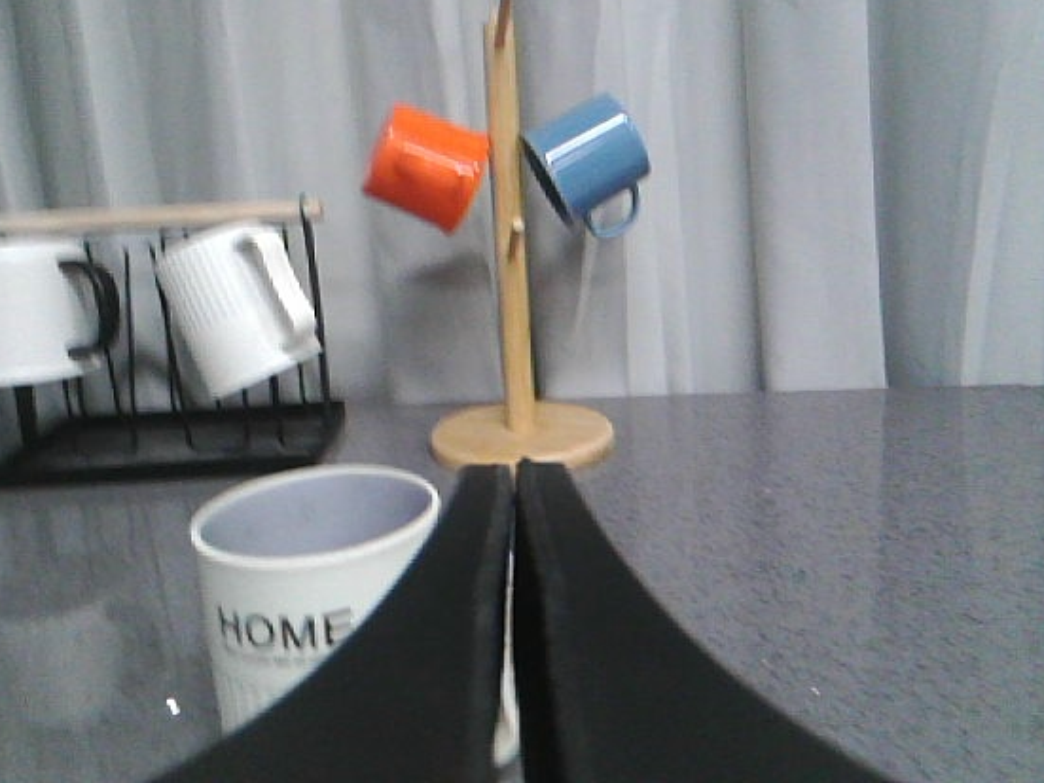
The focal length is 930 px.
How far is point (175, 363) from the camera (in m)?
0.738
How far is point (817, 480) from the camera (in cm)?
57.2
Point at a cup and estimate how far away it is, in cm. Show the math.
Position in the image: (588, 158)
Endpoints: (549, 194), (644, 147)
Size in pixels = √((644 − 549)² + (194 − 147)²) = 106 px
Physical size ≈ 7.2 cm
Distance = focal length × physical size ÷ size in pixels = 930 × 7.2 ÷ 106 = 63.2 cm
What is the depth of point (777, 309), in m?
0.747
